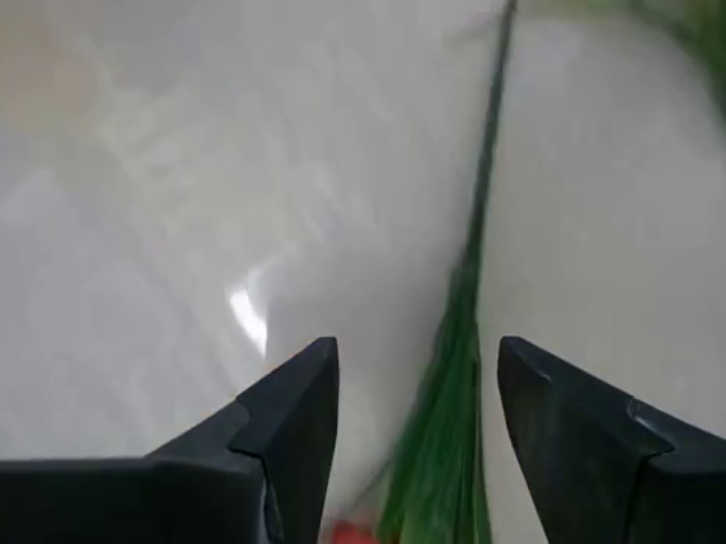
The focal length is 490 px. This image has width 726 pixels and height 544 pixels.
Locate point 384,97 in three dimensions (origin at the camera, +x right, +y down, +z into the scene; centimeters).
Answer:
(0.9, -7.3, 20.5)

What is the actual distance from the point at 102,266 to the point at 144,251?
1.9 centimetres

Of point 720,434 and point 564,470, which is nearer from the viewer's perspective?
point 564,470

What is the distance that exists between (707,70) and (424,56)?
0.12 m

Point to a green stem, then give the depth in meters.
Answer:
(468, 304), 0.205 meters

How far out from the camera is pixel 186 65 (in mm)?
208

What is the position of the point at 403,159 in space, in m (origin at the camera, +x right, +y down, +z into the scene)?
(0.017, -0.047, 0.205)

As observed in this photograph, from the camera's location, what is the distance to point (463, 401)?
206mm

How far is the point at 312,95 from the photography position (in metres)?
0.21

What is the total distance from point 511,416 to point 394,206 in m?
0.12

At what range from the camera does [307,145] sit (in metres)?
0.21

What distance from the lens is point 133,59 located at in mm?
208

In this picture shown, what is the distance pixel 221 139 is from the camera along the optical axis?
20.8 cm

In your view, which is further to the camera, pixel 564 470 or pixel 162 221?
pixel 162 221

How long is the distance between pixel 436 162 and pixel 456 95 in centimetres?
2.9

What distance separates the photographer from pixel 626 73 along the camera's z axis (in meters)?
0.20

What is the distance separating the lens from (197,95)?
0.21m
